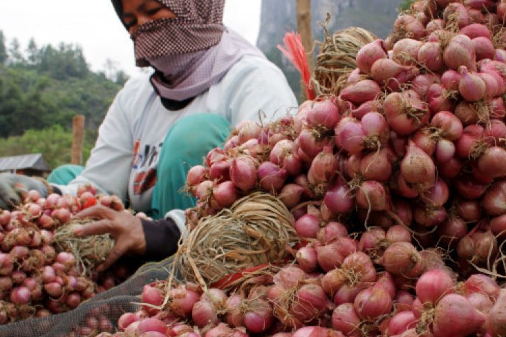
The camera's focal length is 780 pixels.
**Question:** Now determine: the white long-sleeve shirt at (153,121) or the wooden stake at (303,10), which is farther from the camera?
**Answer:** wooden stake

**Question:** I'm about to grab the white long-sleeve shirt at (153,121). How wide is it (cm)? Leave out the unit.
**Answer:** 42

